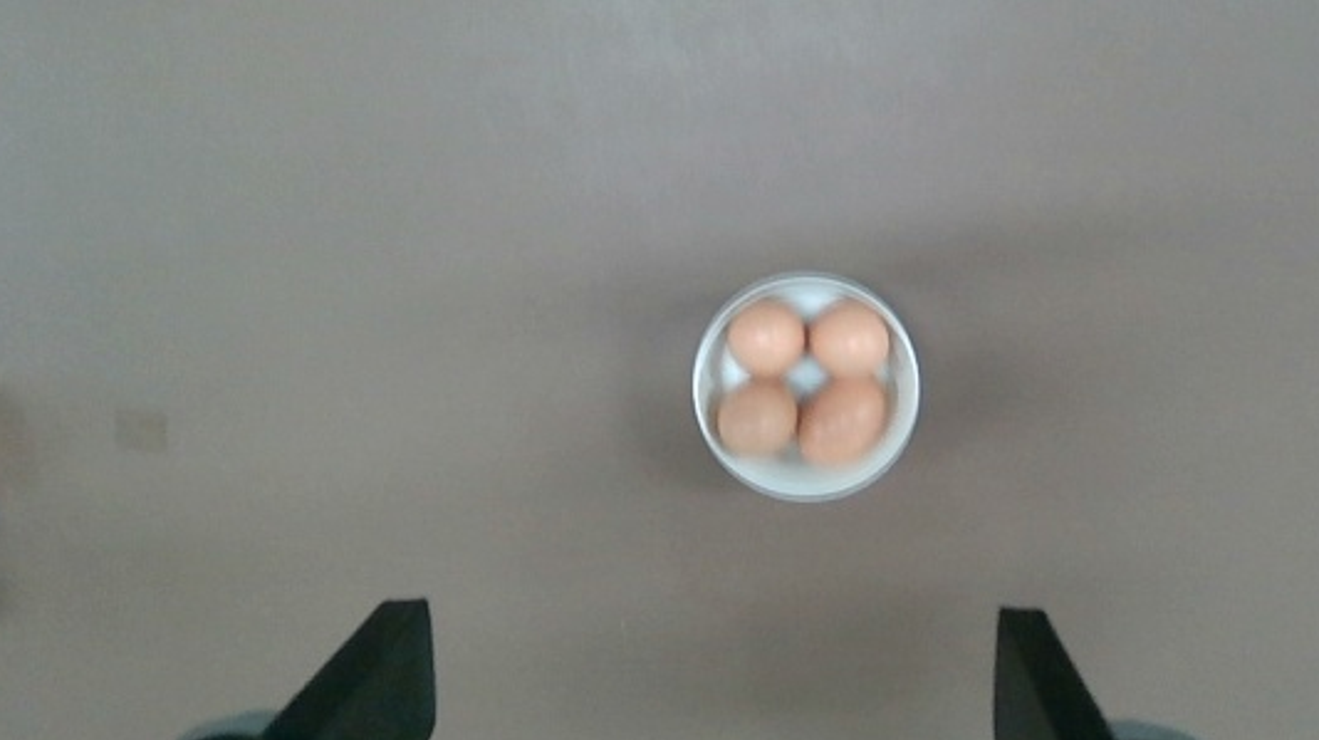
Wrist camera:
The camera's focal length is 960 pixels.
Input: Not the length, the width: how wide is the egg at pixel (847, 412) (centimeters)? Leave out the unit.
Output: 4.6
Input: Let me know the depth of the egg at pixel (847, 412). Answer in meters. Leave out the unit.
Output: 0.504
